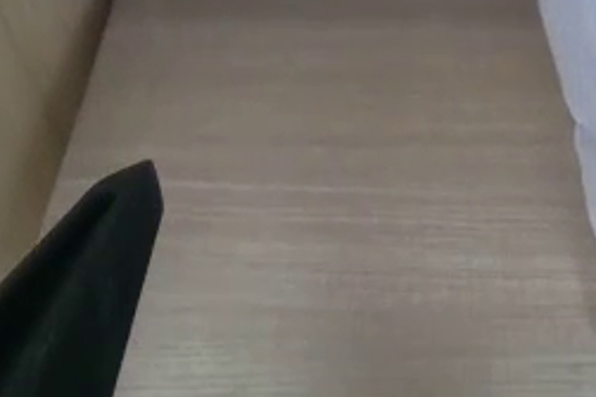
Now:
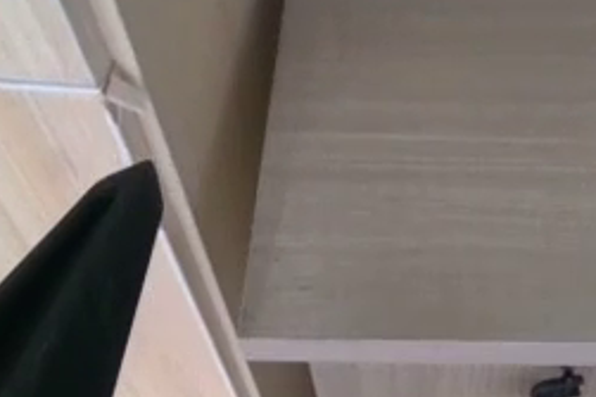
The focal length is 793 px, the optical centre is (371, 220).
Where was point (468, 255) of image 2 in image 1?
[242, 314]
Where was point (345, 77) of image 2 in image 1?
[149, 120]
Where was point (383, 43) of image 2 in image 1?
[195, 84]
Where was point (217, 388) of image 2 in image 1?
out of view
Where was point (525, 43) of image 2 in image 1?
[343, 84]
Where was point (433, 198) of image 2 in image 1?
[216, 252]
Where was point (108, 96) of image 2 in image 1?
out of view
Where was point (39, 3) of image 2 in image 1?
out of view
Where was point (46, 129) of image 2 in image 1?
out of view
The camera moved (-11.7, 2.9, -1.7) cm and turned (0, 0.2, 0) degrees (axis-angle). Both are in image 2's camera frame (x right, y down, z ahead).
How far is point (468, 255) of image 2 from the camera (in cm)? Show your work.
Match in image 1: (242, 314)
Lens distortion: small
With the camera's turn undone = (242, 314) rotated by (0, -0.2, 0) degrees = (239, 314)
Shift in x = 239 - 468 = -229 px
Pixels from centre = 239 - 371 = -132 px
Depth = (focal length * move right - pixels from centre * move ahead) / shift = (793 * (-11.7) - (-132) * (-1.7)) / (-229) = (-9278.1 - 224.4) / (-229) = -9502.5 / (-229) = 41.5 cm
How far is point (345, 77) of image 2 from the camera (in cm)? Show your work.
Match in image 1: (149, 120)
Lens distortion: small
With the camera's turn undone = (149, 120) rotated by (0, -0.2, 0) degrees = (146, 120)
Shift in x = 146 - 345 = -199 px
Pixels from centre = 146 - 371 = -225 px
Depth = (focal length * move right - pixels from centre * move ahead) / shift = (793 * (-11.7) - (-225) * (-1.7)) / (-199) = (-9278.1 - 382.5) / (-199) = -9660.6 / (-199) = 48.5 cm
